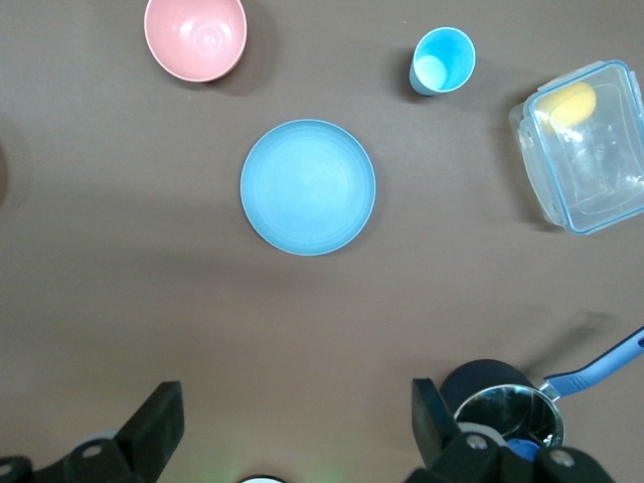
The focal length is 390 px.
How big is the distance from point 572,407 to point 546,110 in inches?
19.08

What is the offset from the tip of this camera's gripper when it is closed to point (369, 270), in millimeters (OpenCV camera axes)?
(82, -17, 450)

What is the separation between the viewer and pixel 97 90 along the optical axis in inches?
22.60

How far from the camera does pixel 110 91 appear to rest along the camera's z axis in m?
0.574

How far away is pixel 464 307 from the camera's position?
621 mm

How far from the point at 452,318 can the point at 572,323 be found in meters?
0.193

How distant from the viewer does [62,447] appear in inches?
26.87

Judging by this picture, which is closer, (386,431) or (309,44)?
(309,44)

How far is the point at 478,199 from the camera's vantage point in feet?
1.937

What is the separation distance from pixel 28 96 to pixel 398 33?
0.554 m

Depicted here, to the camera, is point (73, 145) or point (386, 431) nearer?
point (73, 145)

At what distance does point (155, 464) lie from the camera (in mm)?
124

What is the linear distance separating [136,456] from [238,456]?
0.651 metres

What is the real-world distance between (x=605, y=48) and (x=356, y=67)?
352 millimetres

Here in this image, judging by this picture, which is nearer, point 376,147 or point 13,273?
point 376,147

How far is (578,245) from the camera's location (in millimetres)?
598

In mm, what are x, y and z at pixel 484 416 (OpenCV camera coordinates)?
(243, 263, 587)

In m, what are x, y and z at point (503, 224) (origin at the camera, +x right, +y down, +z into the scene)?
(0.275, -0.028, 0.596)

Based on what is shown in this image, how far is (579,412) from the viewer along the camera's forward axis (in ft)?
2.120

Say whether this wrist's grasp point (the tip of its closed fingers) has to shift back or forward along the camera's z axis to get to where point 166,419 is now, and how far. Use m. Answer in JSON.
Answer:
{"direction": "back", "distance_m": 0.031}

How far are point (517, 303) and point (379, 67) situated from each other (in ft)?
1.381

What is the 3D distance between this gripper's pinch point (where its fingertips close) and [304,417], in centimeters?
55.2

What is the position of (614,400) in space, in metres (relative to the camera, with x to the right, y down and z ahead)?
(0.481, 0.262, 0.641)

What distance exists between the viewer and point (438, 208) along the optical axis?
0.595m

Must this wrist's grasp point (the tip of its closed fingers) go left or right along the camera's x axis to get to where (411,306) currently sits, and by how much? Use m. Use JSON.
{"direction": "right", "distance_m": 0.149}
